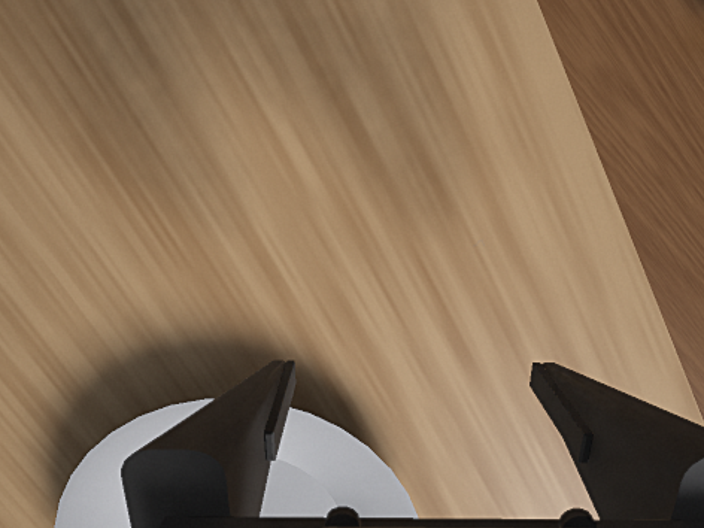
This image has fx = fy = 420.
[INFO] lens-to-spot at pixel 151,266 distance (millimeters): 150
[INFO] lens-to-spot at pixel 319,166 distance (millimeters): 139
[INFO] lens-to-spot at pixel 184,152 distance (millimeters): 139
